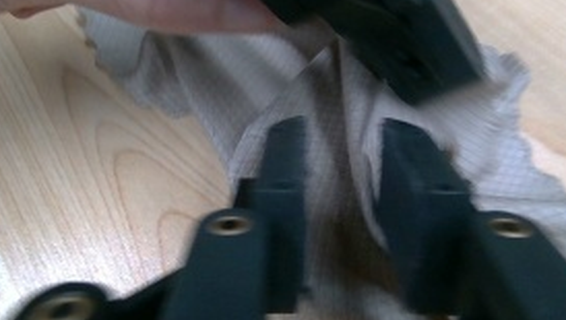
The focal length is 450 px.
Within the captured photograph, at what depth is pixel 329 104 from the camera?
129 mm

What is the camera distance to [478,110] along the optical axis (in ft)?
0.456

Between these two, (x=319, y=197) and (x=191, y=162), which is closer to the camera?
(x=319, y=197)

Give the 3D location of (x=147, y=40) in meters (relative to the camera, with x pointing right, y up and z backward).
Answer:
(-0.052, 0.047, -0.175)

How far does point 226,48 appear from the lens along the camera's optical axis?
16.7cm

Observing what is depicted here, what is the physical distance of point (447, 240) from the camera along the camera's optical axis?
0.076 meters

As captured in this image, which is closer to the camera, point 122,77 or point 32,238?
point 32,238

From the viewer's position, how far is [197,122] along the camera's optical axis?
0.162 metres

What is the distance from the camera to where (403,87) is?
11.7 cm

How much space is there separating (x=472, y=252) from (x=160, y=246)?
0.324ft

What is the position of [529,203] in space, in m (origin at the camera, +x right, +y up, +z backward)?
(0.070, -0.012, -0.124)

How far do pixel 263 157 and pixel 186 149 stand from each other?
0.252 feet

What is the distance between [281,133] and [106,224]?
0.079 m

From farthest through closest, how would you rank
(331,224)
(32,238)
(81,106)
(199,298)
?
(81,106)
(32,238)
(331,224)
(199,298)

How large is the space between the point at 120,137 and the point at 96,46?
46 mm

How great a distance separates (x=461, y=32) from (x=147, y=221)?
0.362ft

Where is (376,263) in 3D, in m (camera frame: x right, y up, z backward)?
(0.023, -0.025, -0.109)

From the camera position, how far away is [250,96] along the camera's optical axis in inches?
5.94

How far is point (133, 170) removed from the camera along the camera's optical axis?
0.505 feet

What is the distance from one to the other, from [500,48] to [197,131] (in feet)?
0.400

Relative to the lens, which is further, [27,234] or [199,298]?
[27,234]

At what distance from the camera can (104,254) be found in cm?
14.1

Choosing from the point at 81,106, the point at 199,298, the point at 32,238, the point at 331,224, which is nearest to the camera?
the point at 199,298
